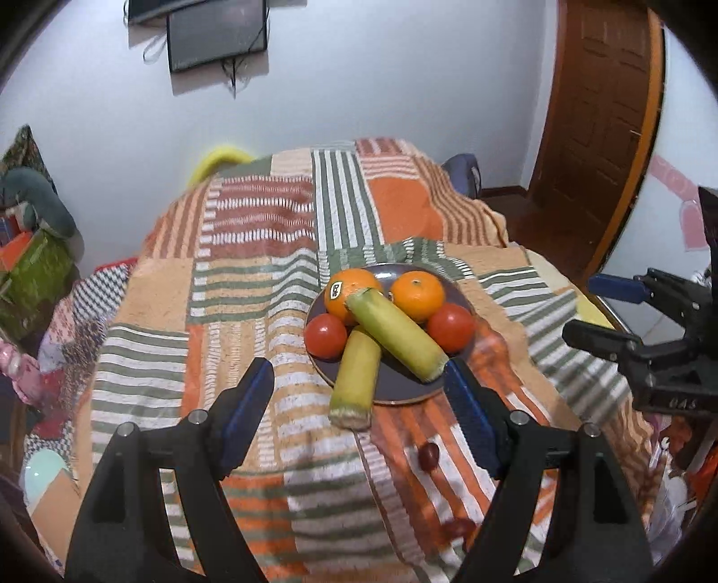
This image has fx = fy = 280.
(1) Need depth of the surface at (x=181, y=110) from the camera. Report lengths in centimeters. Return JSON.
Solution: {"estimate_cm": 77.5}
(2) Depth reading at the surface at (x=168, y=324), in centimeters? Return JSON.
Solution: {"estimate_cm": 29.5}
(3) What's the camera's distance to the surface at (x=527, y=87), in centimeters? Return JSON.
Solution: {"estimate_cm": 125.3}
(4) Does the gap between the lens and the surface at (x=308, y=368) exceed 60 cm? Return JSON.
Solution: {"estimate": false}
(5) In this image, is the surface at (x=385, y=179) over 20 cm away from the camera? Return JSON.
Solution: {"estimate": true}
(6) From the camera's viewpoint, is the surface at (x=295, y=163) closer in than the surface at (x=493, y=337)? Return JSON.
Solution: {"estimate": false}
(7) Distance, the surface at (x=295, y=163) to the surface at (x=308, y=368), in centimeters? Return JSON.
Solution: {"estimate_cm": 42.2}
